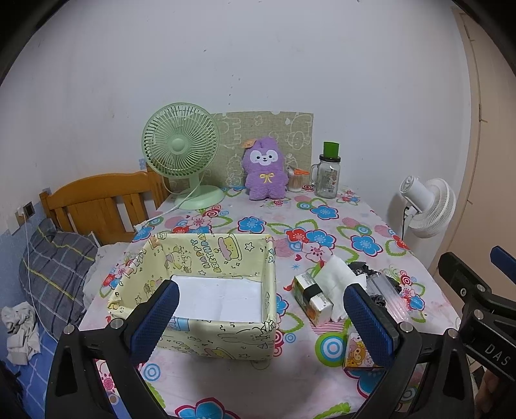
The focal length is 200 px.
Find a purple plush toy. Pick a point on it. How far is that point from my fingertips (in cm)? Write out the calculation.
Where the fingertips would meet: at (259, 276), depth ≈ 13.1 cm
Purple plush toy: at (265, 169), depth ≈ 61.2 cm
Ahead = object depth − fingertip depth = 61.2 − 13.1 = 48.1 cm
Right of the fingertips ≈ 1.8 cm
Down from the fingertips ≈ -21.0 cm
Distance = √(ahead² + right² + down²) = √(48.1² + 1.8² + (-21.0)²) = 52.5 cm
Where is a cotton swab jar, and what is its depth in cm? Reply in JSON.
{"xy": [295, 180], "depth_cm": 67.4}
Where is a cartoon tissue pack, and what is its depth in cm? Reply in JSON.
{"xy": [356, 353], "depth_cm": 18.8}
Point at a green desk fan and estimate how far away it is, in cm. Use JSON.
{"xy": [181, 151], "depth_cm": 45.8}
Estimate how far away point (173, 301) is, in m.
0.098
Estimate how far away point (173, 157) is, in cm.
46.3
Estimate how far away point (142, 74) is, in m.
0.488
